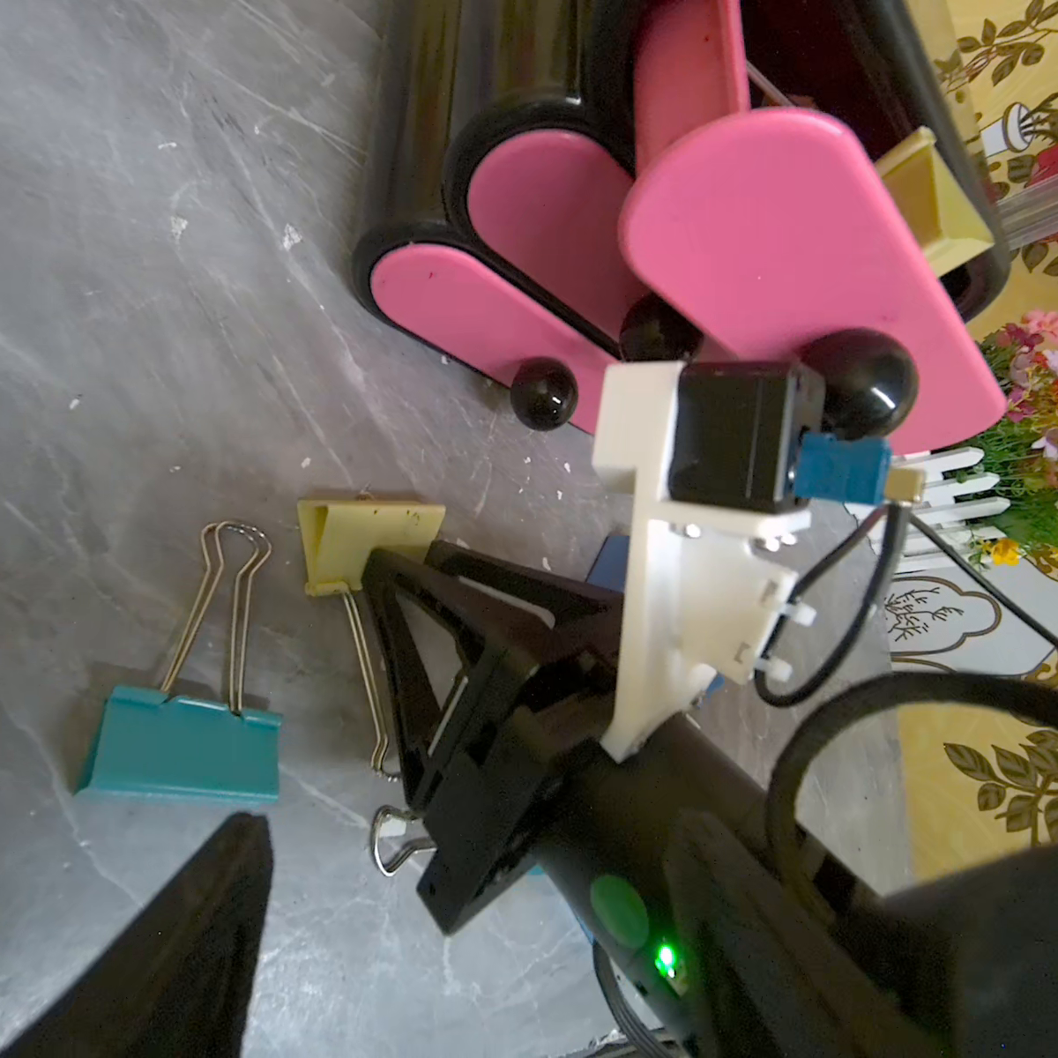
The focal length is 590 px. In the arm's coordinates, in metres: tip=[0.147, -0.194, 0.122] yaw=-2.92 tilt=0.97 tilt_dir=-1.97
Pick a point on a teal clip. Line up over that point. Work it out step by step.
Teal clip: at (182, 746)
Going straight down, the gripper lands at: (229, 777)
Gap right in the image ~ -0.013 m
Gap up in the image ~ 0.009 m
Image right, in the arm's axes = (cos(yaw), sin(yaw)) = (cos(-2.92), sin(-2.92)) = (-0.976, -0.220)
Image up, in the arm's axes = (-sin(yaw), cos(yaw)) = (0.220, -0.976)
Move = gap right * image right + gap up * image up = -0.013 * (-0.976, -0.220) + 0.009 * (0.220, -0.976) = (0.015, -0.006) m
Goal = tip + move = (0.147, -0.194) + (0.015, -0.006) = (0.162, -0.200) m
Length of the move = sqrt(0.015**2 + (-0.006)**2) = 0.016 m
Lined up already (within 0.02 m)? 0.016 < 0.02, so yes
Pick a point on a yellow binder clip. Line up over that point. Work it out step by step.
Yellow binder clip: at (929, 201)
Going straight down, the gripper lands at: (229, 777)
Gap right in the image ~ 0.096 m
Gap up in the image ~ 0.130 m
Image right, in the arm's axes = (cos(yaw), sin(yaw)) = (cos(-2.92), sin(-2.92)) = (-0.976, -0.220)
Image up, in the arm's axes = (-sin(yaw), cos(yaw)) = (0.220, -0.976)
Move = gap right * image right + gap up * image up = 0.096 * (-0.976, -0.220) + 0.130 * (0.220, -0.976) = (-0.065, -0.148) m
Goal = tip + move = (0.147, -0.194) + (-0.065, -0.148) = (0.082, -0.342) m
Length of the move = sqrt((-0.065)**2 + (-0.148)**2) = 0.162 m
Lined up already (within 0.02 m)? 0.162 >= 0.02, so no
